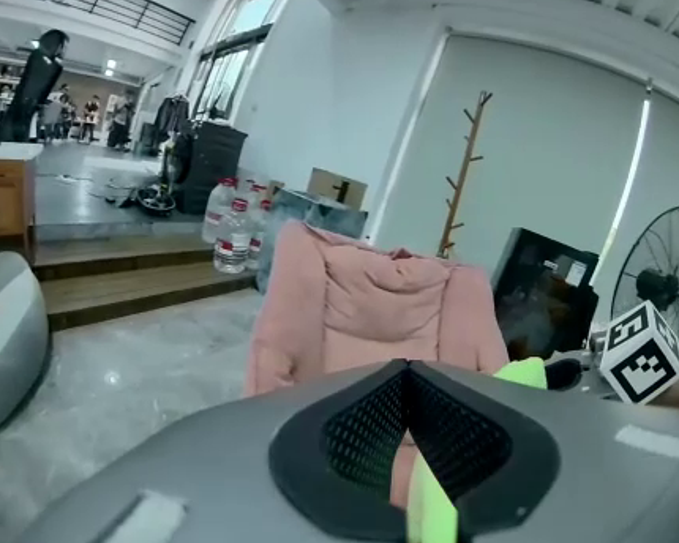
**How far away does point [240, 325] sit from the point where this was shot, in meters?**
1.450 m

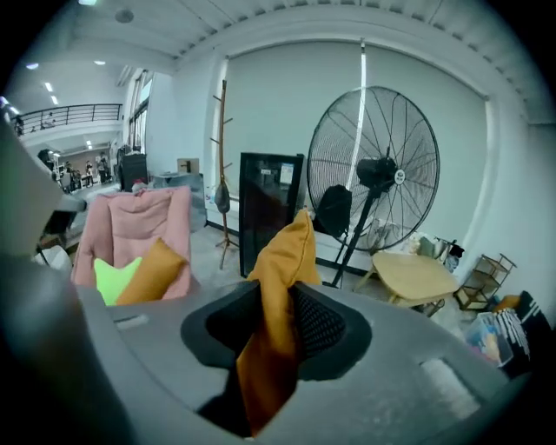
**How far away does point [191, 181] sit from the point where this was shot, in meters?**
1.417 m

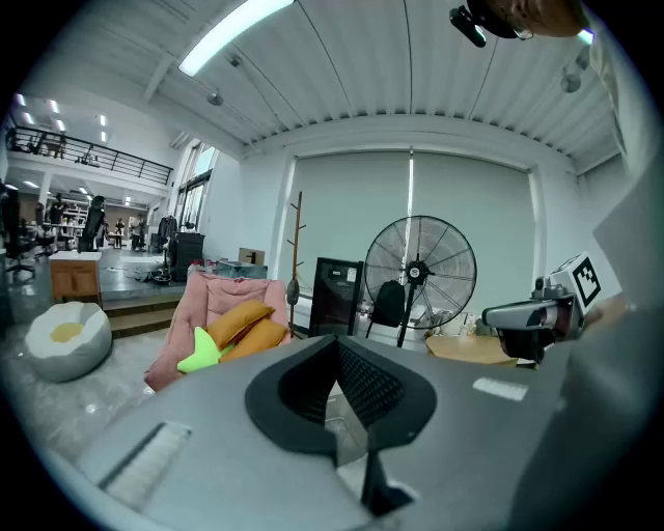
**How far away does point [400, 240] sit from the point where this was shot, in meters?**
1.049 m

